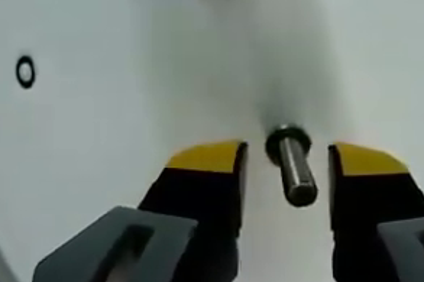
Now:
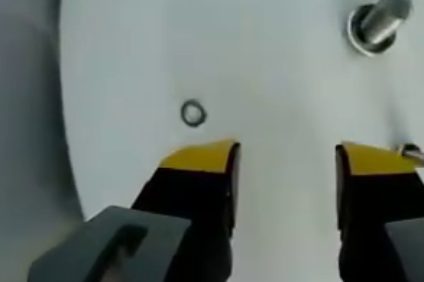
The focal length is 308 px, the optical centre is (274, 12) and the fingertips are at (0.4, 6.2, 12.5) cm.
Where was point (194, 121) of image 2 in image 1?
[27, 80]
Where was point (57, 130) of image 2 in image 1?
out of view
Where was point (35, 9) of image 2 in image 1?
out of view
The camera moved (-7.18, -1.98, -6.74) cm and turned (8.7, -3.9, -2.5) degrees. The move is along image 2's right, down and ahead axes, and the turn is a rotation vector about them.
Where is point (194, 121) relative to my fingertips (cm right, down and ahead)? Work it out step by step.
In image 1: (27, 80)
Lens distortion: too large to triangulate
Depth by eye ≈ 19.9 cm
Right of the camera ≈ -5.5 cm
Down from the camera ≈ 7.6 cm
From the fingertips = (right, down, depth) - fingertips = (-5.5, 7.6, 19.9) - (0.4, 6.2, 12.5) = (-5.9, 1.4, 7.4) cm
Is that point where the fingertips would close? no
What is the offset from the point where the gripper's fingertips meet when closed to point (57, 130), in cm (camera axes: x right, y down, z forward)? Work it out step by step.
In image 1: out of view, so can't triangulate
Depth by eye ≈ 19.8 cm
Right of the camera ≈ -18.4 cm
Down from the camera ≈ 10.1 cm
From the fingertips = (right, down, depth) - fingertips = (-18.4, 10.1, 19.8) - (0.4, 6.2, 12.5) = (-18.8, 3.9, 7.3) cm
Is that point where the fingertips would close? no
